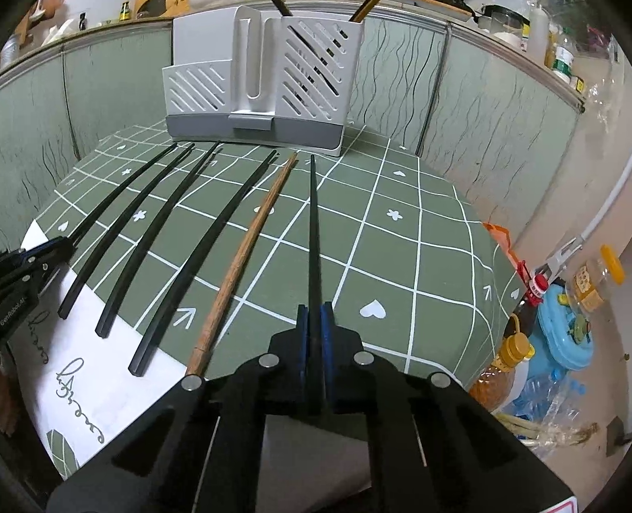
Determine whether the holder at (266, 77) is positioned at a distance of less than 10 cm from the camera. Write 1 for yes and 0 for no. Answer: 0
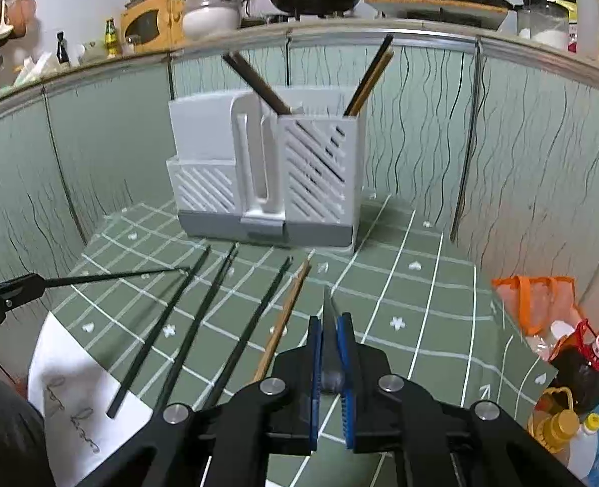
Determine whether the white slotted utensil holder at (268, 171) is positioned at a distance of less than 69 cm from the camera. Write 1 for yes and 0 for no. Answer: 1
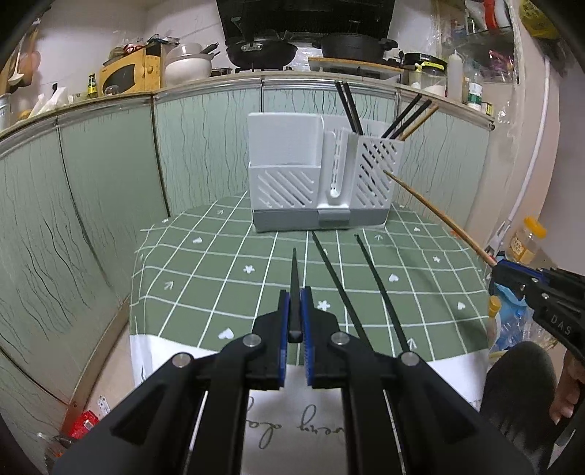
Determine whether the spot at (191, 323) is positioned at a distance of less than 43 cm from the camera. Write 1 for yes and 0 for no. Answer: 1
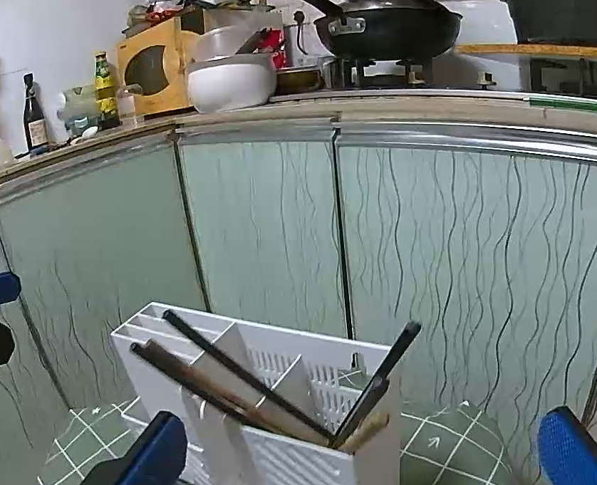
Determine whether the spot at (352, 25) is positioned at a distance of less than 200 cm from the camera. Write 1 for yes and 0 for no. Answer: 1
